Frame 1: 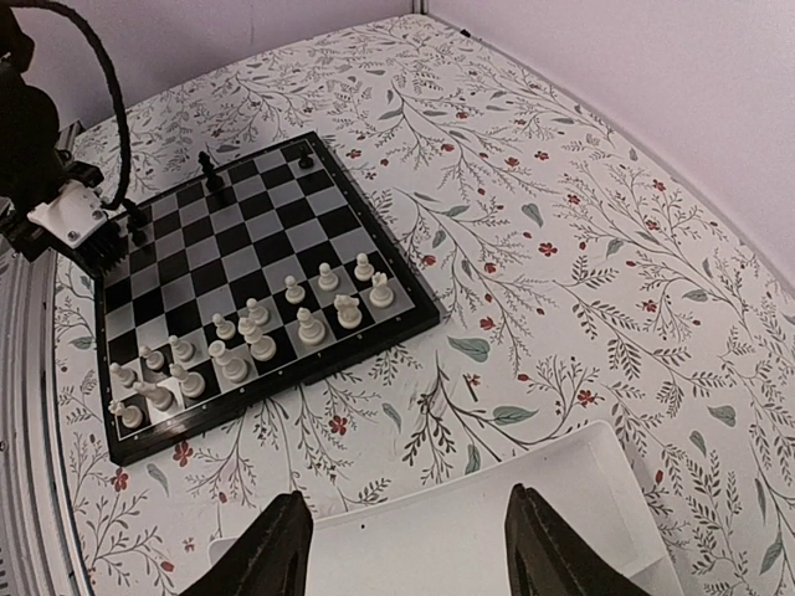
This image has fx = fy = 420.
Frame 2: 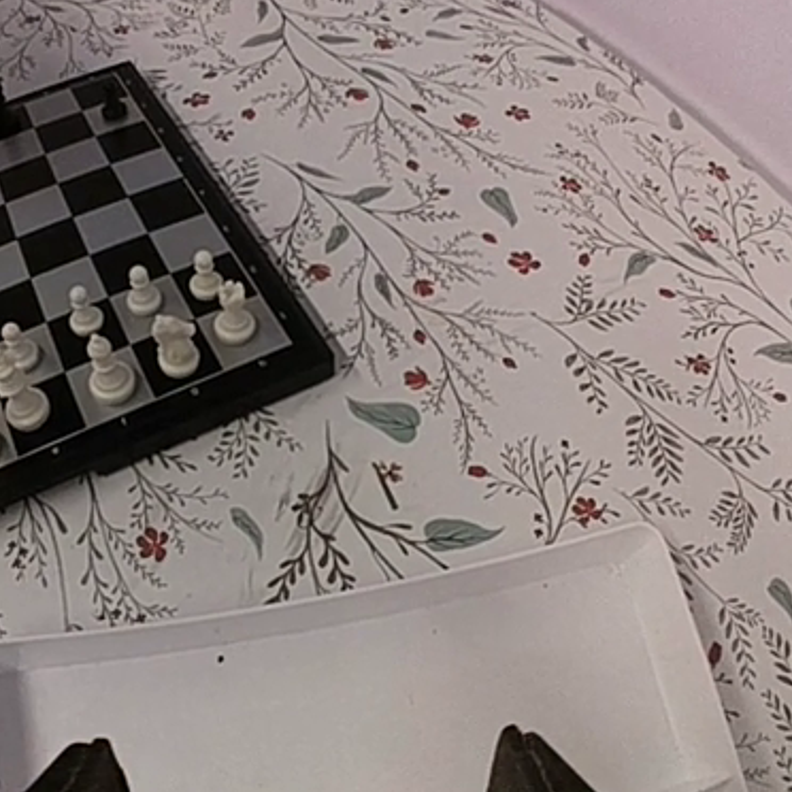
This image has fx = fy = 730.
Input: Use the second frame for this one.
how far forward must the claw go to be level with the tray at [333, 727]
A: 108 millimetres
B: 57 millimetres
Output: A: 108 millimetres
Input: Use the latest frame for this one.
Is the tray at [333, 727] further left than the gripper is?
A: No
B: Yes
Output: A: No
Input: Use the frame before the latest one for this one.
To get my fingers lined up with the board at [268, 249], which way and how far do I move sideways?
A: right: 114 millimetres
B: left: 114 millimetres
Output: B: left: 114 millimetres
